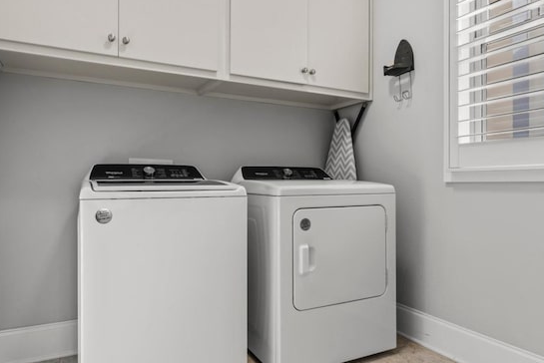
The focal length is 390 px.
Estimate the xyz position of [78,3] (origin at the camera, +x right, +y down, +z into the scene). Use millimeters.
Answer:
(-790, -725, 1583)

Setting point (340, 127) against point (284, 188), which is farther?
point (340, 127)

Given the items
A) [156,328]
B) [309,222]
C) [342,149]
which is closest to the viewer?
[156,328]

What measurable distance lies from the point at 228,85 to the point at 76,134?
800 mm

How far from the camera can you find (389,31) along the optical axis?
88.2 inches

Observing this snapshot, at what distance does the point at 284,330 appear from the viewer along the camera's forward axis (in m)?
1.62

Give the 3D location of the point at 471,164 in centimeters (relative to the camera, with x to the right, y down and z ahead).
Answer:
(90, -8, 177)

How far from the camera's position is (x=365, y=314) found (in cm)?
182

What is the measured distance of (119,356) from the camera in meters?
1.35

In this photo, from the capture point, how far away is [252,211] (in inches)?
71.8

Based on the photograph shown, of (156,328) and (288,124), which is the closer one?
(156,328)

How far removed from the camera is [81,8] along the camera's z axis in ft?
5.21

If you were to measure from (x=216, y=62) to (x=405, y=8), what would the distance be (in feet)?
3.60

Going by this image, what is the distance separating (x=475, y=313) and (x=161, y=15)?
6.46 feet

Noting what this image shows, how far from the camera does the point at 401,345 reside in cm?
201

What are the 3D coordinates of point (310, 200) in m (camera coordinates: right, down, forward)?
(0.17, 0.09, 1.68)

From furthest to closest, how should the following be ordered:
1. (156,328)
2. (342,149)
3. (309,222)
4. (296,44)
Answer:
(342,149) → (296,44) → (309,222) → (156,328)

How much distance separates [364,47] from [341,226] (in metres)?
1.17

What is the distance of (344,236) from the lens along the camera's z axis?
69.4 inches

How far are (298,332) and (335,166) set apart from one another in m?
1.15

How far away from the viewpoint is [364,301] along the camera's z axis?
181 centimetres

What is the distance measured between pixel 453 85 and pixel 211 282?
143 centimetres

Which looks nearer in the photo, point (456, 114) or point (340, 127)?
point (456, 114)
